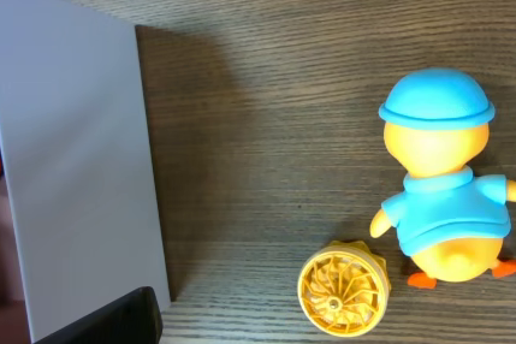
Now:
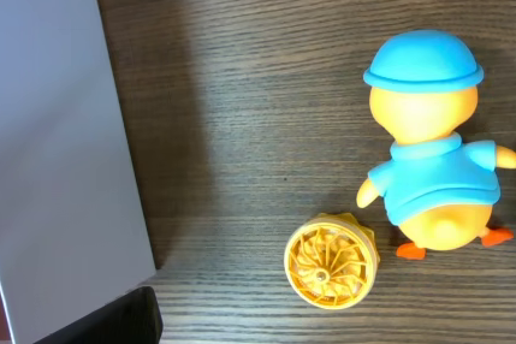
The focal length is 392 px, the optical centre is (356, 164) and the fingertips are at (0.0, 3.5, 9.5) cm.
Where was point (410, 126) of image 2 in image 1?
[423, 161]
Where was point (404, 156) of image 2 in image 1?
[417, 189]
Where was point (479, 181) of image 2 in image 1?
[490, 214]
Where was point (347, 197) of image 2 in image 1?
[359, 226]
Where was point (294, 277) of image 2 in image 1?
[306, 303]
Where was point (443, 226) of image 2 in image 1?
[455, 259]
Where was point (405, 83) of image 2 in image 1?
[419, 120]
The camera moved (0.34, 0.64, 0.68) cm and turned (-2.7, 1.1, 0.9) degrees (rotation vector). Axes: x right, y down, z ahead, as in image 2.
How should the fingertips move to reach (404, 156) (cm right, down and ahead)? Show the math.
Same point in image 1: (417, 189)
Lens distortion: small
With the camera's turn undone = (417, 189) rotated by (2.7, -1.1, -0.9) degrees = (409, 170)
Parallax in y = 170 - 156 = 14 px
Pixels from centre = 170 - 164 = 6 px
Depth = (focal length × move down - pixels from centre × move ahead) / parallax = (392 × 0.64 - 6 × 0.68) / 14 = (250.88 - 4.08) / 14 = 246.8 / 14 = 17.6 cm
Right of the camera = (x - centre x) × depth / focal length = (404 - 356) × 17.6 / 392 = 2.2 cm
Down from the camera = (y - centre y) × depth / focal length = (156 - 164) × 17.6 / 392 = -0.4 cm
From the fingertips = (right, down, depth) - fingertips = (2.2, -0.4, 17.6) - (0.0, 3.5, 9.5) = (2.2, -3.9, 8.1) cm
Would the fingertips close on that exact spot? no
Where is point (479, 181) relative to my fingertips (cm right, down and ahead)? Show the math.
Same point in image 1: (490, 214)
Lens distortion: small, but the shift is too small to rely on once the turn is undone
Depth ≈ 17.4 cm
Right of the camera = (x - centre x) × depth / focal length = (479 - 356) × 17.4 / 392 = 5.5 cm
Down from the camera = (y - centre y) × depth / focal length = (181 - 164) × 17.4 / 392 = 0.8 cm
From the fingertips = (right, down, depth) - fingertips = (5.5, 0.8, 17.4) - (0.0, 3.5, 9.5) = (5.5, -2.7, 7.9) cm
Would the fingertips close on that exact spot? no
